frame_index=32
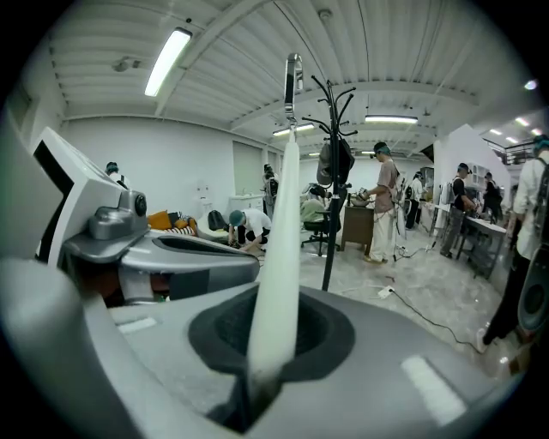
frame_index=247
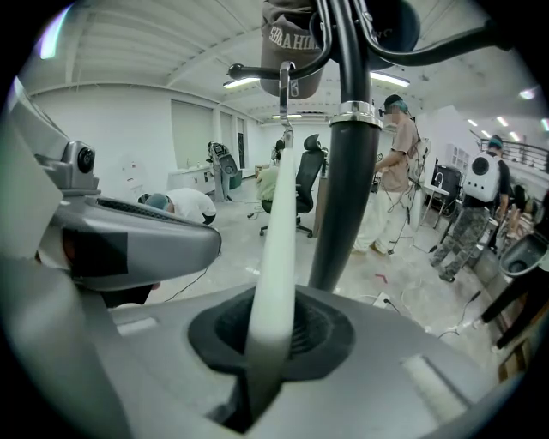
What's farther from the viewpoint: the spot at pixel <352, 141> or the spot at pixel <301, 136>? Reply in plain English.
The farther one is the spot at pixel <301, 136>.
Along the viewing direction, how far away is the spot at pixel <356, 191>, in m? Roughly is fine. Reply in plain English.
Estimated at 0.1 metres.
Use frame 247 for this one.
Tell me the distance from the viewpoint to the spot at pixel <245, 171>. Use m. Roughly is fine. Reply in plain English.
Around 4.6 metres.
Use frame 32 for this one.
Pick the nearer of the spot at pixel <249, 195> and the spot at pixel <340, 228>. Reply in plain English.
The closer one is the spot at pixel <340, 228>.
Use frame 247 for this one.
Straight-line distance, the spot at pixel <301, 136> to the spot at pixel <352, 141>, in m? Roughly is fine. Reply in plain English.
That's roughly 5.6 metres.
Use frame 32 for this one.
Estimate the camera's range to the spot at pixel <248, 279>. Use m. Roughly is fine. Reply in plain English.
Roughly 0.1 metres from the viewpoint.
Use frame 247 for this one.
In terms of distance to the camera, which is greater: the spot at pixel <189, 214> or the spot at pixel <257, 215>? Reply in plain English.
The spot at pixel <257, 215>, I'd say.
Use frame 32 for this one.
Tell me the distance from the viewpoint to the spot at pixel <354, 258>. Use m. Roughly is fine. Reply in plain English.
About 1.8 metres from the camera.
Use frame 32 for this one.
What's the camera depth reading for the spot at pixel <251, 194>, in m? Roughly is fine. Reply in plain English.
Estimated at 4.3 metres.
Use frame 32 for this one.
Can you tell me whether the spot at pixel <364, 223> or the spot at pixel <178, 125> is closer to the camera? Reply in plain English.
The spot at pixel <364, 223> is closest.
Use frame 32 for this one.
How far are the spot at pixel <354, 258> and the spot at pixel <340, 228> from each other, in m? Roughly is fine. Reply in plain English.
Best guess: 0.5 metres.
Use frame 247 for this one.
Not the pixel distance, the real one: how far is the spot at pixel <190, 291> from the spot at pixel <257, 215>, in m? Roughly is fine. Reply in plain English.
Straight line: 1.6 metres.
